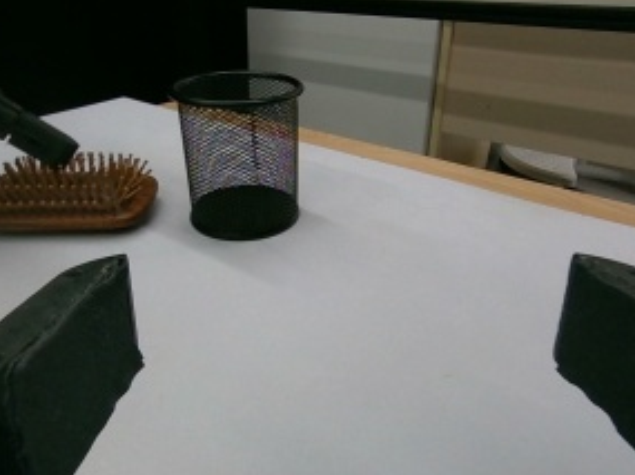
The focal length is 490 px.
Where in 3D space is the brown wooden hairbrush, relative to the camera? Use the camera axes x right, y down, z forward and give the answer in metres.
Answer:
-0.157, -0.036, 0.352
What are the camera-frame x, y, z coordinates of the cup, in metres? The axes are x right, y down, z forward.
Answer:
-0.040, -0.083, 0.289
